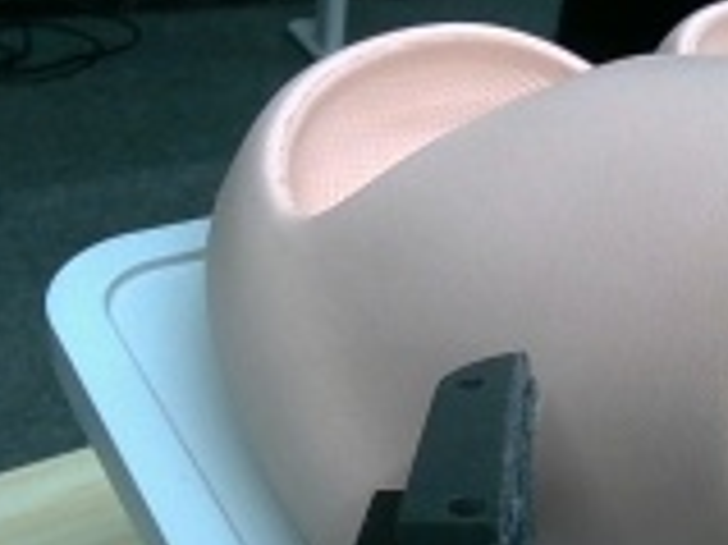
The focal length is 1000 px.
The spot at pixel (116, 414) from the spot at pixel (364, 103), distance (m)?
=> ~0.086 m
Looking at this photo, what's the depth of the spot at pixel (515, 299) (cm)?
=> ~11.9 cm
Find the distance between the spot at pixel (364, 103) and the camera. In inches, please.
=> ~8.5 in
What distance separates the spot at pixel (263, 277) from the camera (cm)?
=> ~17.4 cm
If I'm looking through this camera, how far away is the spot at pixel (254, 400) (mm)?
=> ~161 mm
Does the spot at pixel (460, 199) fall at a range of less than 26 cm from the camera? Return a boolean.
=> true
